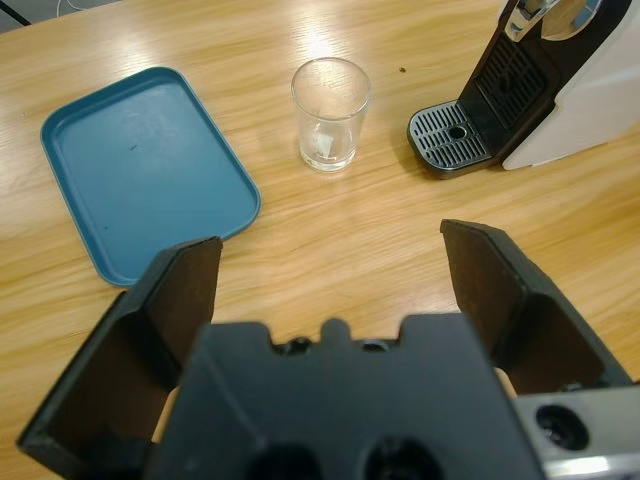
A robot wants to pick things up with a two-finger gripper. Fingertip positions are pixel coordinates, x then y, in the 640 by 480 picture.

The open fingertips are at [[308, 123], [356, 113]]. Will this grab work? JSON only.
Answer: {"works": false, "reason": "too_narrow"}

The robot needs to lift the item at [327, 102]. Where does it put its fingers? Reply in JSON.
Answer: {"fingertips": [[284, 107], [374, 115]]}

